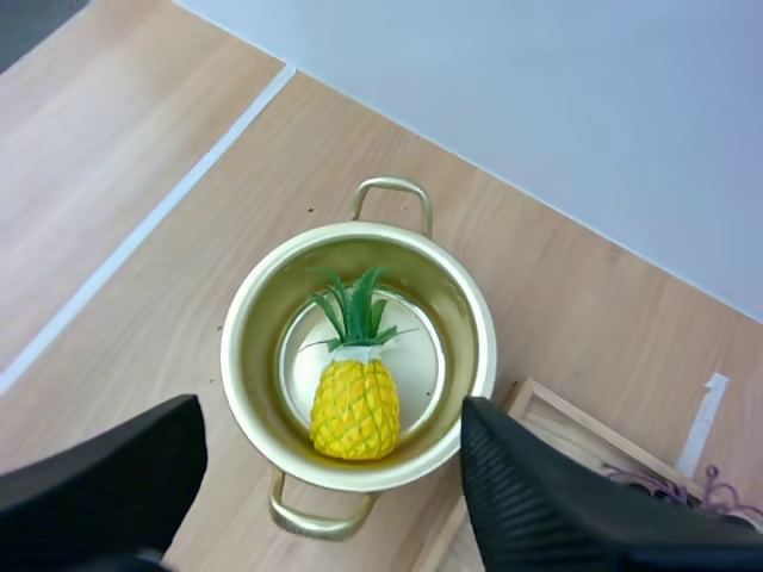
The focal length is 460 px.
* **the pot est. width:** 16.3 centimetres.
* **farther from viewpoint the pineapple vs the pot:** The pot.
